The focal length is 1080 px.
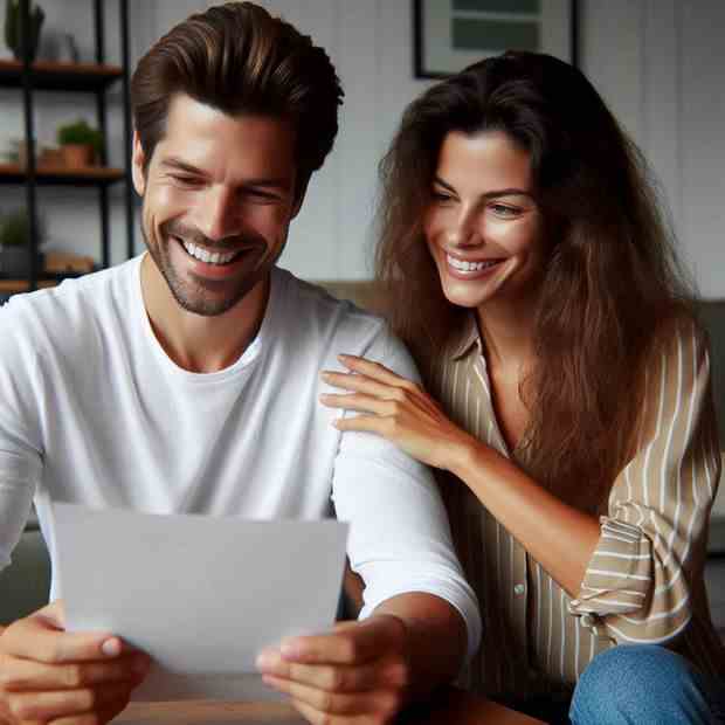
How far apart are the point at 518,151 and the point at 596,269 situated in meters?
0.19

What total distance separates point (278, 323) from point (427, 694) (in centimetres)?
56

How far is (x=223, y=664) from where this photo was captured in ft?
2.90

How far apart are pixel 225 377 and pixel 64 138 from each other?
287 centimetres

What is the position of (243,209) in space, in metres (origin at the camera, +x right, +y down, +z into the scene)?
(-0.14, -0.18, 1.27)

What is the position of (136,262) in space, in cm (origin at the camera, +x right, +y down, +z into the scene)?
(-29, -13, 140)

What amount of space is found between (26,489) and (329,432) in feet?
1.24

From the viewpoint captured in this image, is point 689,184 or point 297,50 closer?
point 297,50

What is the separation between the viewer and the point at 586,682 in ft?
3.75

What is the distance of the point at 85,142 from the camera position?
155 inches

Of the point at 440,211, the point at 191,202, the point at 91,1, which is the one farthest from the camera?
the point at 91,1

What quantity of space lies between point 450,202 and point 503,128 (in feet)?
0.42

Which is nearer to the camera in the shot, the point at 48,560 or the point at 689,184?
the point at 48,560

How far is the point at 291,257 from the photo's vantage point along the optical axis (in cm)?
446

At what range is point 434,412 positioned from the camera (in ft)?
4.52

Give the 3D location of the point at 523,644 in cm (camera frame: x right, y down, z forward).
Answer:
(22, 39, 148)

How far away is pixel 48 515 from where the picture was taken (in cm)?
137

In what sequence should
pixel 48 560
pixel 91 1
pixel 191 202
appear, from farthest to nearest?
1. pixel 91 1
2. pixel 48 560
3. pixel 191 202

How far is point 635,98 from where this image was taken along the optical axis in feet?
16.2

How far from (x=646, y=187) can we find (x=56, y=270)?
9.10 ft

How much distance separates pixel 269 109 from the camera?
127 cm

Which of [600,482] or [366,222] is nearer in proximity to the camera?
[600,482]

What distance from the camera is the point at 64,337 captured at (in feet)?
4.26
